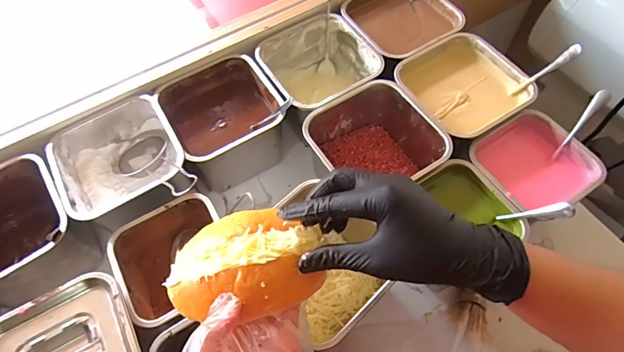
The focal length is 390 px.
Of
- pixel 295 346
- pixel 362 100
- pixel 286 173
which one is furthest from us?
pixel 286 173

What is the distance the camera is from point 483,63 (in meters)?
0.53

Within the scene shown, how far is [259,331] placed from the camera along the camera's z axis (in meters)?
0.31

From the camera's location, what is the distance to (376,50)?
20.54 inches

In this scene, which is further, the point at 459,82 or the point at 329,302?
the point at 459,82

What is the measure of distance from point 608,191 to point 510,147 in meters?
0.72

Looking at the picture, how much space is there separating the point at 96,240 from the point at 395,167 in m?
0.40

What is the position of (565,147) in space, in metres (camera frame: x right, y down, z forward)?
(0.299, -0.033, 0.471)

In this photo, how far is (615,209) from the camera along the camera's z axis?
105.3 centimetres

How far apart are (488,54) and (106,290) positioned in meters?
0.53

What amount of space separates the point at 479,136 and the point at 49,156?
494mm

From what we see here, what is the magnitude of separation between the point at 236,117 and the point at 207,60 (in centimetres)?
8.2

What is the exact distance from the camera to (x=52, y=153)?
45.4 cm

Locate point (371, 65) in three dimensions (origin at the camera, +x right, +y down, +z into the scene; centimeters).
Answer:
(8.0, -14.9, 53.2)

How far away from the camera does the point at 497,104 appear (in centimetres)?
50.5

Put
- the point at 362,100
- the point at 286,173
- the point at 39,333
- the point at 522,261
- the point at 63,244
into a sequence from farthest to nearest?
the point at 286,173 > the point at 362,100 > the point at 63,244 > the point at 39,333 > the point at 522,261

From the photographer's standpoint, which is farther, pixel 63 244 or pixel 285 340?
pixel 63 244

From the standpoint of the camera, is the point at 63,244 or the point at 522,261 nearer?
the point at 522,261

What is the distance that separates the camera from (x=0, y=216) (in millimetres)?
493

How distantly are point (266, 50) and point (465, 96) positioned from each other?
27.0 cm

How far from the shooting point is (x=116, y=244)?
0.42 m

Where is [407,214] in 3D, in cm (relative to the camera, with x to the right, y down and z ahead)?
(6.5, 2.6, 26.9)

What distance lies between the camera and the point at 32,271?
40.7 cm
